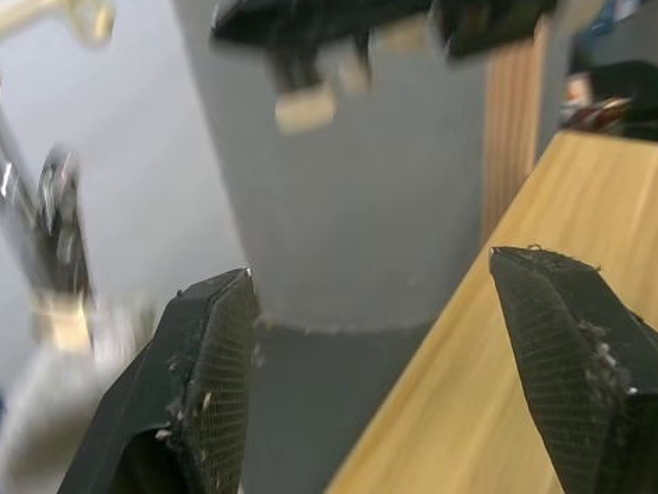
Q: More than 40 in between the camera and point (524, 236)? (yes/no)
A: No.
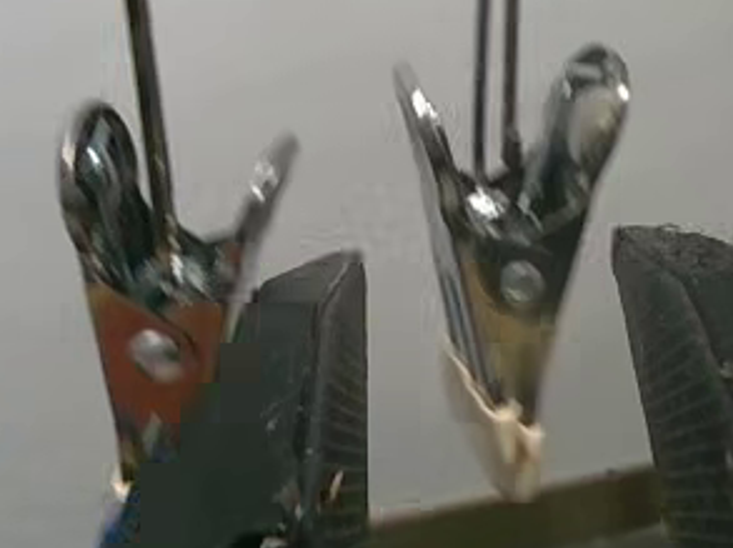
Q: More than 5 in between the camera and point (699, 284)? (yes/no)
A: No.
